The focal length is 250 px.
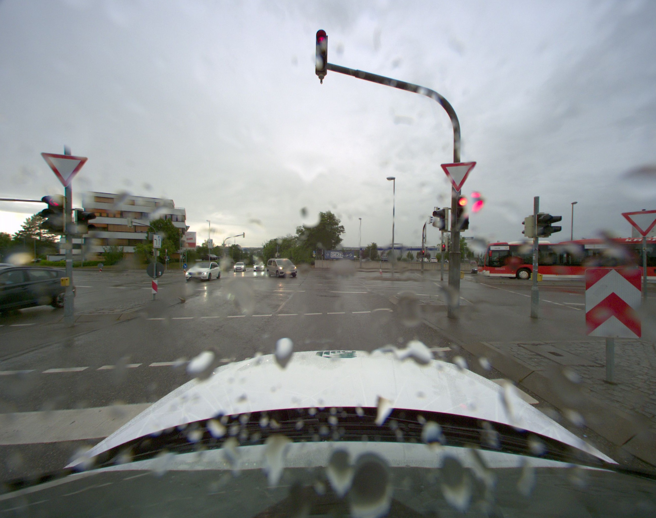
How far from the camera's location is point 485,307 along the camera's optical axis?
7966 millimetres

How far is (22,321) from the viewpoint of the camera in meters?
6.65

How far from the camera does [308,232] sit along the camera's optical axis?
167 ft

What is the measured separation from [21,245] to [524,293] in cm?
12168

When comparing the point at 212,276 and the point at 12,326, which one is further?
the point at 212,276

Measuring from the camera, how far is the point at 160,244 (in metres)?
28.8

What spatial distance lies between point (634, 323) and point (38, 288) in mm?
17042

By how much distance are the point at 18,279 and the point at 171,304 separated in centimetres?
414

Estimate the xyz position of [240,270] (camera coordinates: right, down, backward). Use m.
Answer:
(-15.31, 2.02, -40.54)

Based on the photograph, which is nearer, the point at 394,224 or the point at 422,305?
the point at 422,305

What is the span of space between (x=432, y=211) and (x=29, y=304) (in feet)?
40.6

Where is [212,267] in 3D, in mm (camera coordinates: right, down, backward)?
(-10493, 887, -21454)

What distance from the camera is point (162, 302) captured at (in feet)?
28.3

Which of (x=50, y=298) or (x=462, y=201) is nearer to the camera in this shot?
(x=462, y=201)

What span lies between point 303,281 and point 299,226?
4212cm

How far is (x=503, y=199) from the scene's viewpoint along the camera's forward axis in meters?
5.95

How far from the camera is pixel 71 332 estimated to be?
17.6 ft

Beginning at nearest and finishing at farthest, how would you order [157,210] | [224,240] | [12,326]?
[12,326] < [224,240] < [157,210]

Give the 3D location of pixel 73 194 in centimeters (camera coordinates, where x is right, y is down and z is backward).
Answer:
(-618, -148, -586)

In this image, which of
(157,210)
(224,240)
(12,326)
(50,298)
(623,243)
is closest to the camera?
(12,326)

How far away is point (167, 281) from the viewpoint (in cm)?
903

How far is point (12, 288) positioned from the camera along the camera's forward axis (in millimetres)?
7214

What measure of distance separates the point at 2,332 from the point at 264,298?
6407 millimetres
